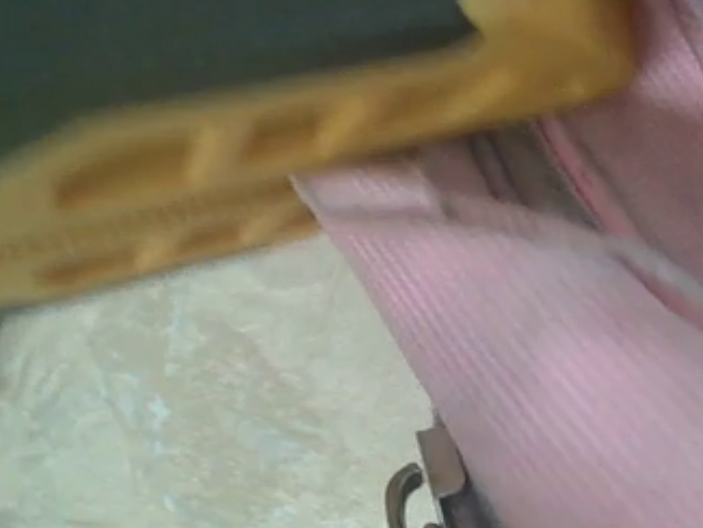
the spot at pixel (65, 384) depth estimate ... 21 cm
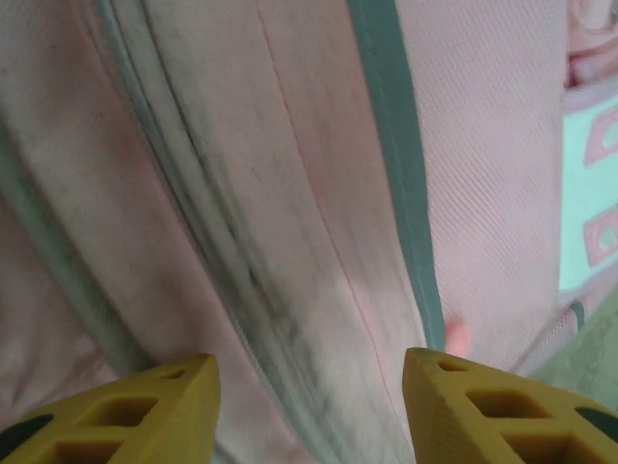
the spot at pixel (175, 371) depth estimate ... 8 cm
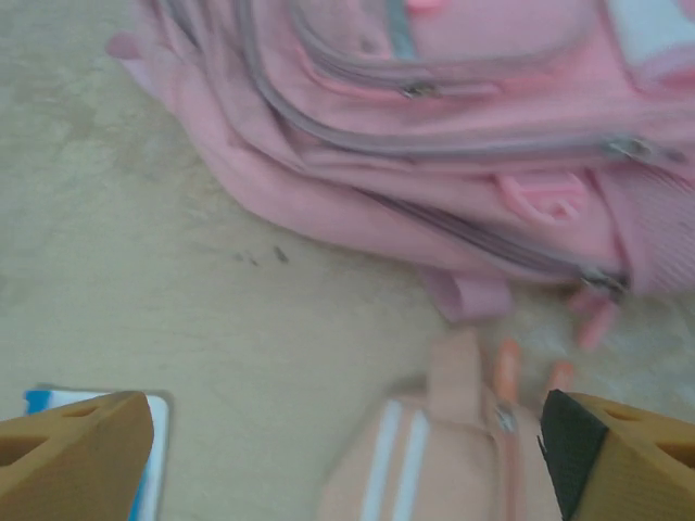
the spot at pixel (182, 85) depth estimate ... 22 cm
